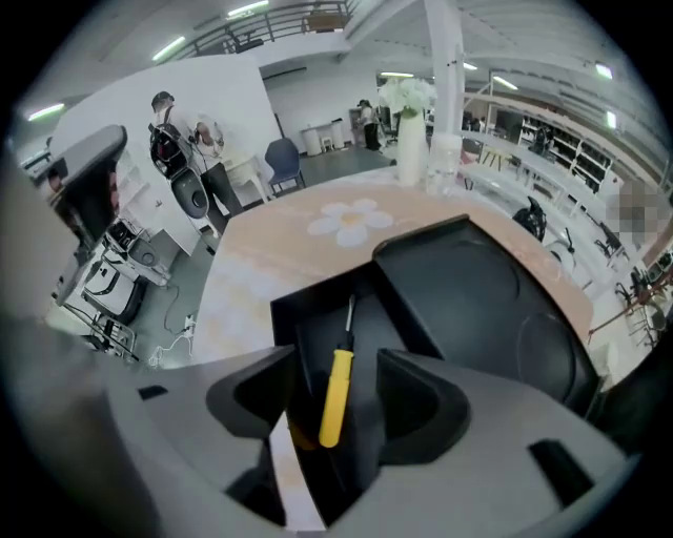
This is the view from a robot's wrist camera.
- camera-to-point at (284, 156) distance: 173 centimetres
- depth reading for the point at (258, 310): 23 centimetres
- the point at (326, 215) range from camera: 36 centimetres
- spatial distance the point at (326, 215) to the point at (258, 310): 25 centimetres
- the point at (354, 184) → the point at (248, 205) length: 259 centimetres
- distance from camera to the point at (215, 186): 129 centimetres
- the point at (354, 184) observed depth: 46 centimetres
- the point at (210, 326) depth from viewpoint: 22 centimetres
